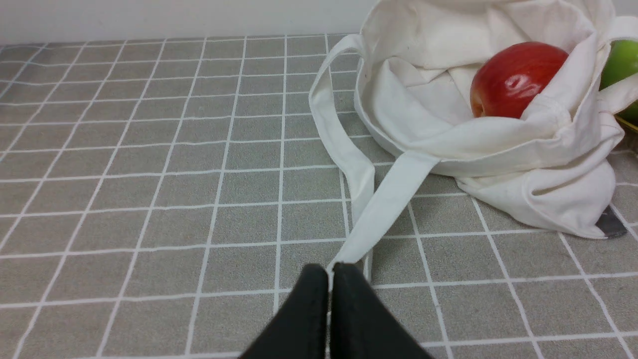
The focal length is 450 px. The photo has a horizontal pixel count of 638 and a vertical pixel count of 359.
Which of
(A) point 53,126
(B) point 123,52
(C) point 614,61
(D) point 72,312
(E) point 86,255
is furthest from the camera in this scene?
(B) point 123,52

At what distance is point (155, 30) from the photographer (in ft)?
1.75

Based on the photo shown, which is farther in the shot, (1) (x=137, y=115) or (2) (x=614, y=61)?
(1) (x=137, y=115)

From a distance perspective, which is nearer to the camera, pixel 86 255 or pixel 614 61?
pixel 86 255

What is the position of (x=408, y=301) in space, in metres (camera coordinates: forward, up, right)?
(0.269, -0.069, 0.052)

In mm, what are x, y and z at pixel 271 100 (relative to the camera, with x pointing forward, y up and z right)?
(436, 82, -48)

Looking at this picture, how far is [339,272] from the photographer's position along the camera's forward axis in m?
0.11

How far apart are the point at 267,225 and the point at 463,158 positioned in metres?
0.14

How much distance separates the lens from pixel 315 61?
1.613 feet

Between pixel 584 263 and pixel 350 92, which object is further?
pixel 350 92

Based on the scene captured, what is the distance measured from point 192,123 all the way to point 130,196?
0.322 ft

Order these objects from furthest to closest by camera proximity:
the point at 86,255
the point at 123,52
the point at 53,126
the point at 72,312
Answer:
the point at 123,52 > the point at 53,126 > the point at 86,255 > the point at 72,312

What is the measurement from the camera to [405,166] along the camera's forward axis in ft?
0.98

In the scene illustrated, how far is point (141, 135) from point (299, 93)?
151 mm

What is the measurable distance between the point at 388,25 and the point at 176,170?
225 millimetres

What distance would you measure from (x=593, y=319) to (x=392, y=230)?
4.99 inches

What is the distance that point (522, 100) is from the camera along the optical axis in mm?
319

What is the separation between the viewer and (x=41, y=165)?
0.37 m

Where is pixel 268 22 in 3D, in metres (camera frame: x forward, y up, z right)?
(0.531, 0.191, -0.061)

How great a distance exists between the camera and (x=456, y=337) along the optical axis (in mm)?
251

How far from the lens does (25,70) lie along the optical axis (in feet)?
1.60

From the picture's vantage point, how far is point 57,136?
399 millimetres

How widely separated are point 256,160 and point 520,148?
0.648 ft
